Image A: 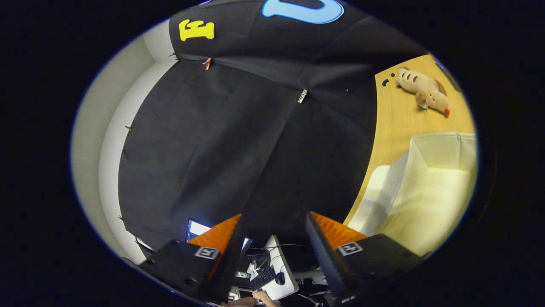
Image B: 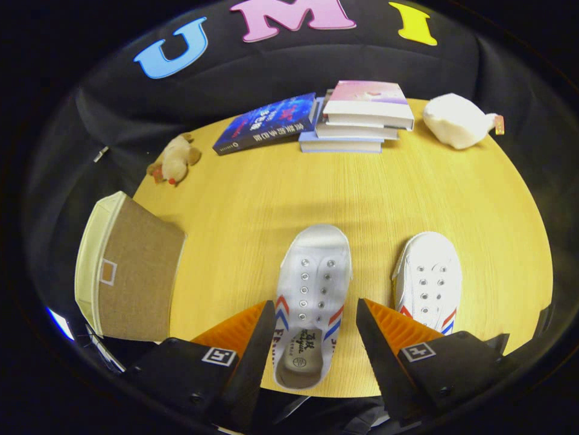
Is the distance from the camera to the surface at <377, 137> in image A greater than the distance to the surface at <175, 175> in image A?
no
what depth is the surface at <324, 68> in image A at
Along the camera's viewing axis, the surface at <324, 68> in image A is 0.61 m out.
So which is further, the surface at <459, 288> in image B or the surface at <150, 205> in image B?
From the camera's viewpoint, the farther of the surface at <459, 288> in image B and the surface at <150, 205> in image B is the surface at <150, 205> in image B.
